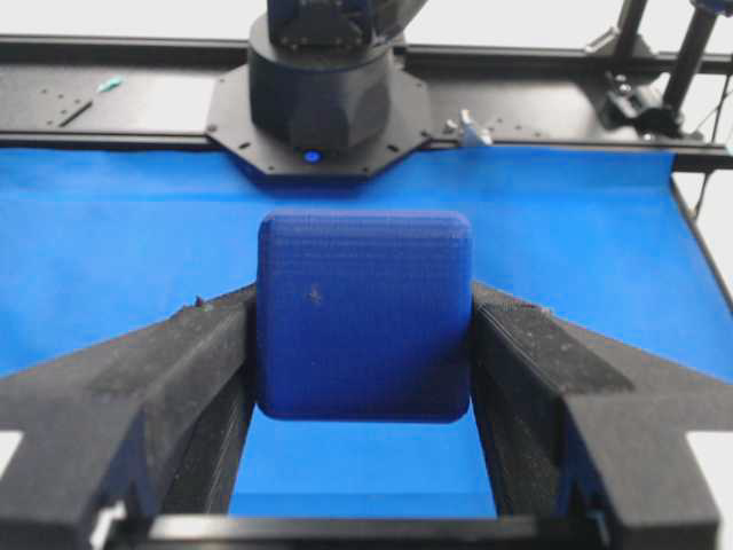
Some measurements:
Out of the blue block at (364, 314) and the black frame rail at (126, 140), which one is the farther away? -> the black frame rail
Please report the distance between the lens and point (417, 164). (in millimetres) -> around 629 mm
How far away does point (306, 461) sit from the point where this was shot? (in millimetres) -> around 442 mm
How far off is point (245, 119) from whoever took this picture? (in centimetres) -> around 64.0 cm
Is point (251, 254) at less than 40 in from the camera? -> yes
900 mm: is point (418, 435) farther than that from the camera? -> no
